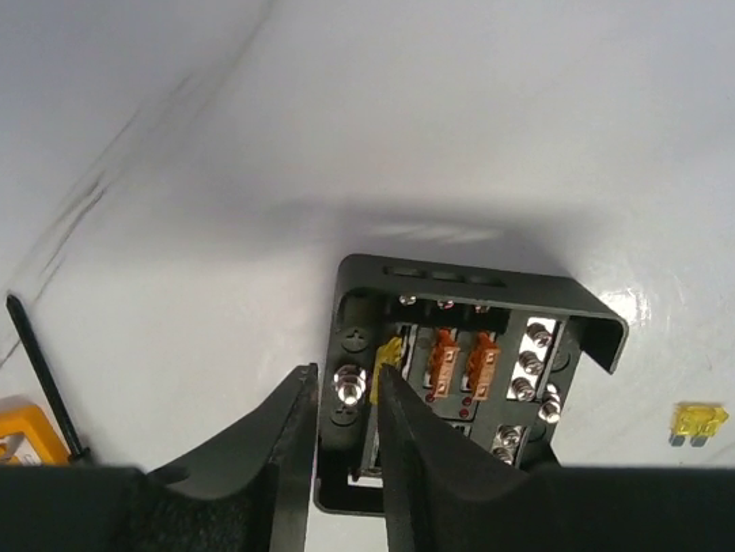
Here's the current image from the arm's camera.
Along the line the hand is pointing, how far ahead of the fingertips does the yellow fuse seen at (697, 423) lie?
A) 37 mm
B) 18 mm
B)
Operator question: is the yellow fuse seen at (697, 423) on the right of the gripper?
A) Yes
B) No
A)
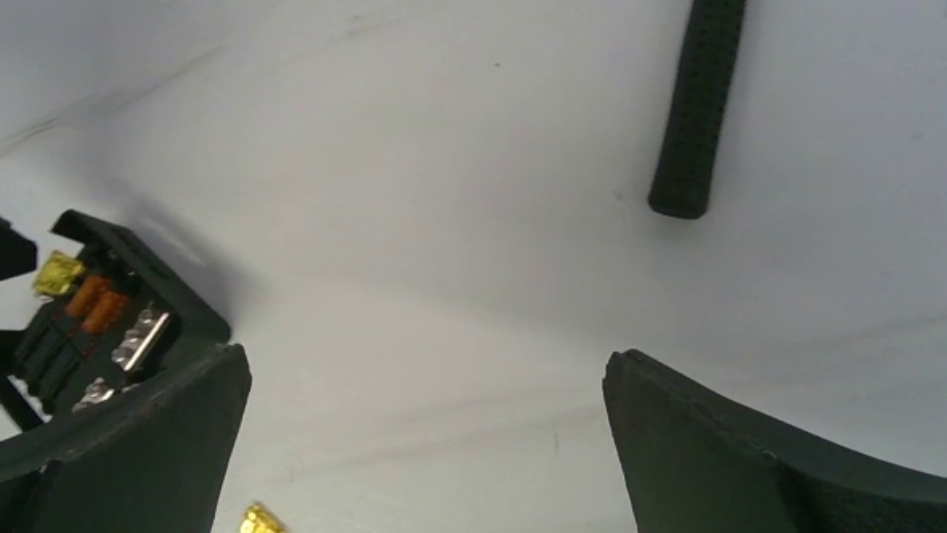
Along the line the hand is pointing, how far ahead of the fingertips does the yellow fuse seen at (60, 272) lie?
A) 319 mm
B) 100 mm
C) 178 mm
B)
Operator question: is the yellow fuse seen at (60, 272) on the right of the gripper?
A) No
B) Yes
A)
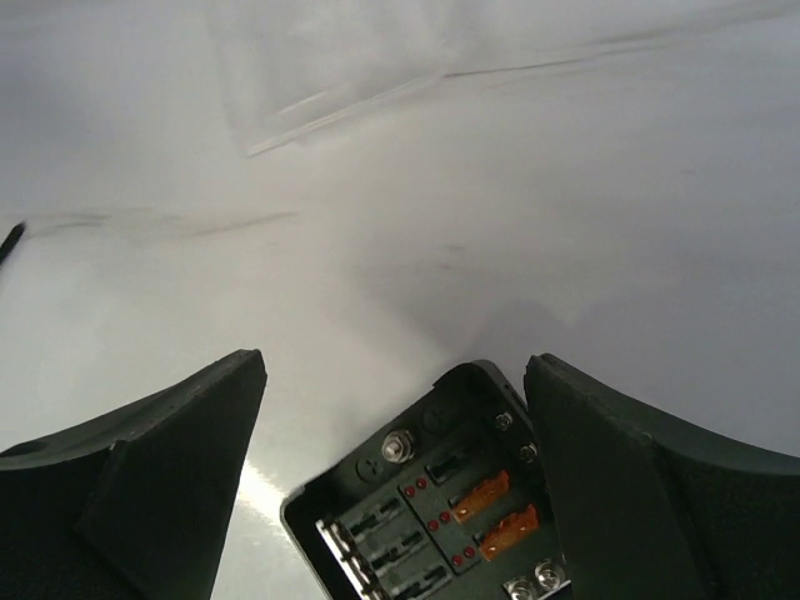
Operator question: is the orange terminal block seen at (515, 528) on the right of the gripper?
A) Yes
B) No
A)
